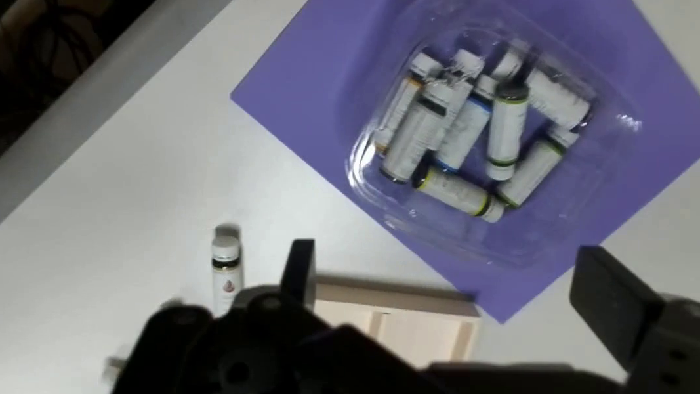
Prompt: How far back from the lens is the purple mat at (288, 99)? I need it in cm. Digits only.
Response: 37.5

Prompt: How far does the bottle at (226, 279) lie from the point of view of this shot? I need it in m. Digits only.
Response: 0.405

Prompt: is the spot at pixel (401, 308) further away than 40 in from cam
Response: No.

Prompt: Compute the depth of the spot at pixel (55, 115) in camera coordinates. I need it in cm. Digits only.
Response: 36.3

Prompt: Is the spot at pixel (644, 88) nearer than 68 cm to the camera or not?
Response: Yes.

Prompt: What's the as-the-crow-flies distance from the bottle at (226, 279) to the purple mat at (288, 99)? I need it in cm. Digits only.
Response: 15.8

